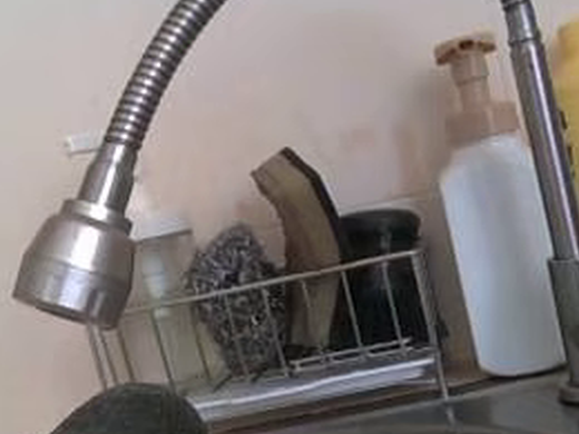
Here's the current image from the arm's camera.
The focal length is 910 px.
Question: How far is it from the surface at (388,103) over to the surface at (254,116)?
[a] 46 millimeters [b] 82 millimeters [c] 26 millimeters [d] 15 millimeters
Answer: [b] 82 millimeters

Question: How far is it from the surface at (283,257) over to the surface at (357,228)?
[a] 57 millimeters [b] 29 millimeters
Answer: [a] 57 millimeters

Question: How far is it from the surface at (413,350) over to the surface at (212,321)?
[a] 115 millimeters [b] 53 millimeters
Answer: [a] 115 millimeters

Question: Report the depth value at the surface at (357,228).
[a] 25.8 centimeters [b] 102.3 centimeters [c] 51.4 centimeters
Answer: [c] 51.4 centimeters

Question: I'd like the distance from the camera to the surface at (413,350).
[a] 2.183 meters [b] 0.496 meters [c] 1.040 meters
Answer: [b] 0.496 meters

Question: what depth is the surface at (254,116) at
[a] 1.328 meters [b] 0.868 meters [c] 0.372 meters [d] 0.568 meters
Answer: [d] 0.568 meters

